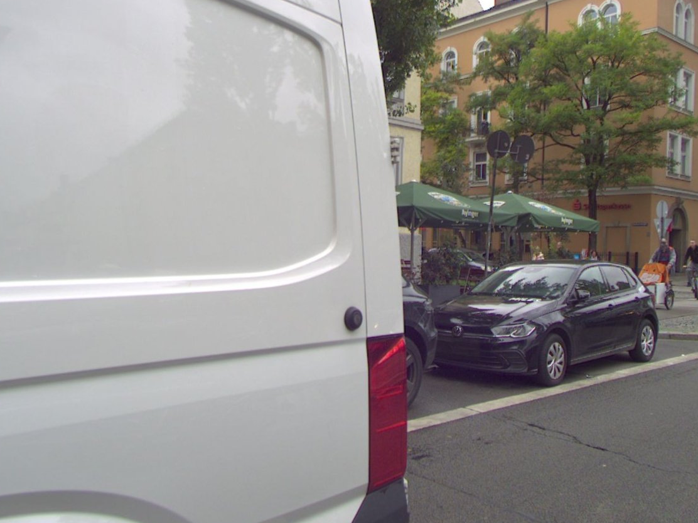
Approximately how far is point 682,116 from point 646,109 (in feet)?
17.3

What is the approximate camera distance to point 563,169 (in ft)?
114

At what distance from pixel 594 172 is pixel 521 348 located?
29069 mm

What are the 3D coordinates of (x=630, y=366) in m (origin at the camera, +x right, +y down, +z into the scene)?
(3.77, 1.36, 8.38)

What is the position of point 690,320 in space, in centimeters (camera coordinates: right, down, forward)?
(724, 119, 1326)

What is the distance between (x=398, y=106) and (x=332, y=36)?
271mm

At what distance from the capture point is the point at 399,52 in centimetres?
169

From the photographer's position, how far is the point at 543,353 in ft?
23.5

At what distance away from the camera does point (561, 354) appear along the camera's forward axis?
23.9 feet

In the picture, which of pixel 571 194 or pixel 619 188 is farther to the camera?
pixel 571 194

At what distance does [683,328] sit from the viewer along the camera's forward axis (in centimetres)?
1180

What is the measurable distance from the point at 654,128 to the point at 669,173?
676 cm

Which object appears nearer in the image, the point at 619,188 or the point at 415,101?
the point at 415,101

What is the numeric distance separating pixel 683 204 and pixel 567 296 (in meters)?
33.3

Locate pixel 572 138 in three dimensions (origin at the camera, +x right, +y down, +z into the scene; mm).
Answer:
(13562, -7193, 37798)

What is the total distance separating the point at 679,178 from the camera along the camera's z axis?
3593 centimetres

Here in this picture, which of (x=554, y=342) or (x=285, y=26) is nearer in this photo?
(x=285, y=26)

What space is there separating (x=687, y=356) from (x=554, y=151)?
31461mm

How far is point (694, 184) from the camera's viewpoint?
37.2 m

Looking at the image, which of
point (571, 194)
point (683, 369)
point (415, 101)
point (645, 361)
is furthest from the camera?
point (571, 194)

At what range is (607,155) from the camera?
3189 centimetres

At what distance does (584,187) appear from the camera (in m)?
36.9

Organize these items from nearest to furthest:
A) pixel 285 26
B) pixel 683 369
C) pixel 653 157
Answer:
pixel 285 26 → pixel 683 369 → pixel 653 157
